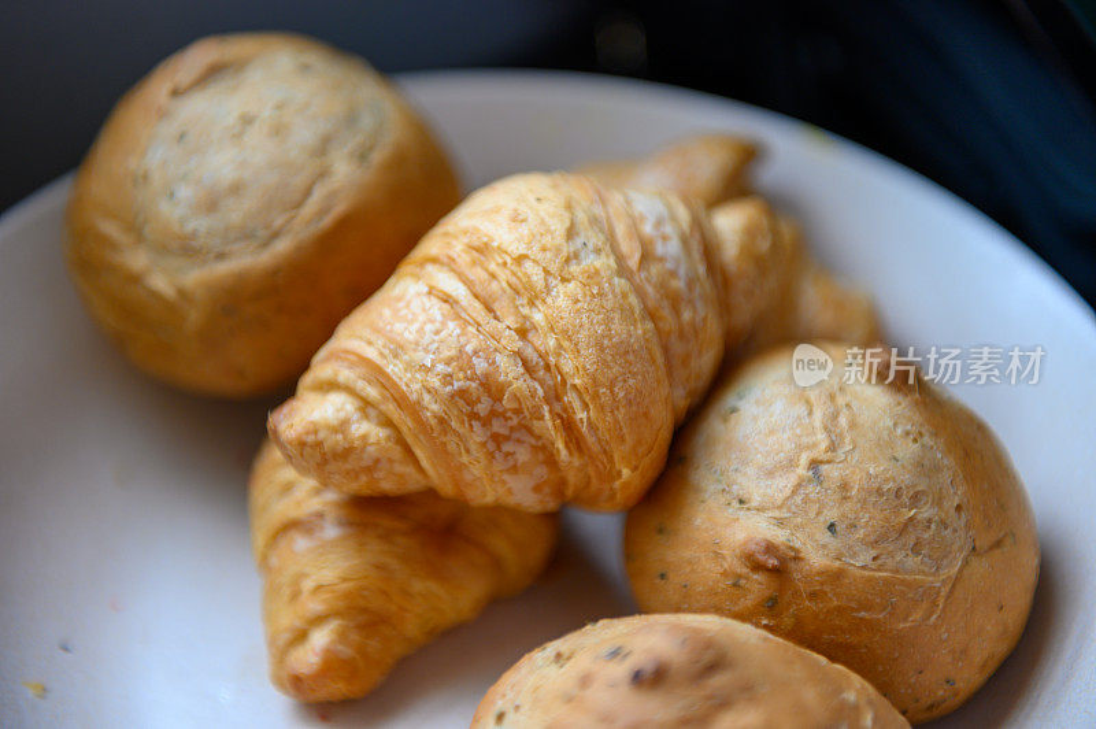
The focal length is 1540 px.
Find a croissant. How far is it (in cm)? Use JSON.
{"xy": [519, 351], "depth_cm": 26.4}
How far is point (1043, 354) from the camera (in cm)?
30.9
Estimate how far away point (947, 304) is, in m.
0.332
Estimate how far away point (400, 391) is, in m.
0.265
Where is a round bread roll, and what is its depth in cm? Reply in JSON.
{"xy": [248, 208], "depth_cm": 29.6}
